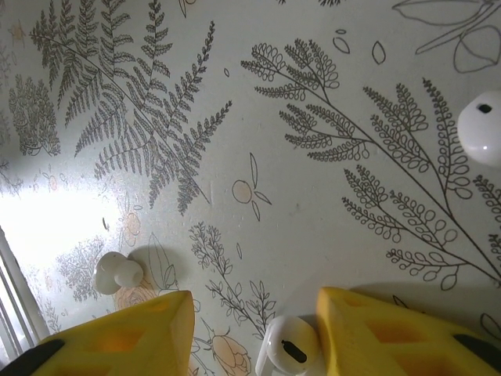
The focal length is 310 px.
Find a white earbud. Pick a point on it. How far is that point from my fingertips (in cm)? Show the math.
Where the fingertips would meet: at (256, 304), depth ≈ 9.3 cm
White earbud: at (479, 123), depth ≈ 6.0 cm
Ahead = object depth - fingertip depth = 6.0 - 9.3 = -3.3 cm
Right of the fingertips ≈ 4.4 cm
Down from the fingertips ≈ -4.8 cm
Total distance = sqrt(ahead^2 + right^2 + down^2) = sqrt((-3.3)^2 + 4.4^2 + (-4.8)^2) = 7.3 cm
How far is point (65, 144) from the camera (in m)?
0.17
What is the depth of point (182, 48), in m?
0.11
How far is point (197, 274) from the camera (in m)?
0.12
